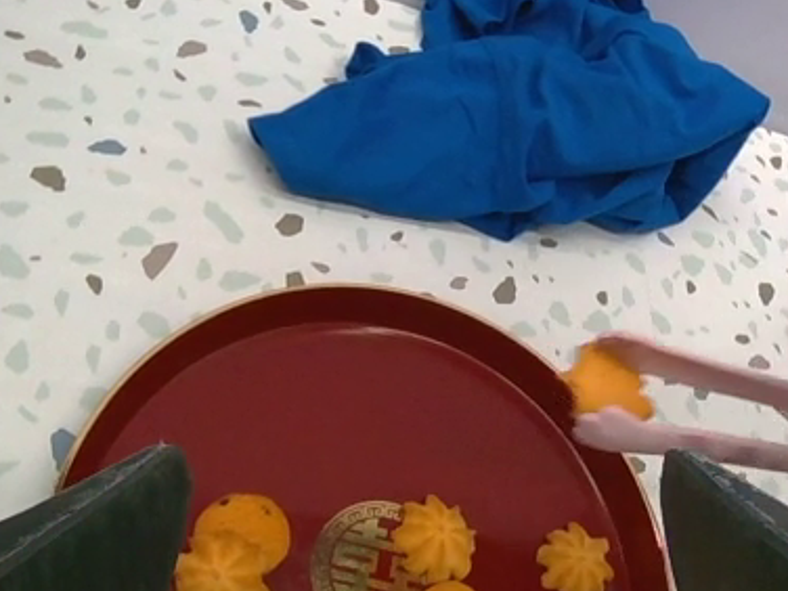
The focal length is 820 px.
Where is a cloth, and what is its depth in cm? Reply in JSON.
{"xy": [564, 107], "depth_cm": 51.3}
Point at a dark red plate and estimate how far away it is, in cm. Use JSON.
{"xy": [344, 403], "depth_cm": 43.5}
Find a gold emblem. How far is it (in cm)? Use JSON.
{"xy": [363, 585], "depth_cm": 38.9}
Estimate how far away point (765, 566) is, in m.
0.100
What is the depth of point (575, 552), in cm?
42.9
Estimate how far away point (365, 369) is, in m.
0.451
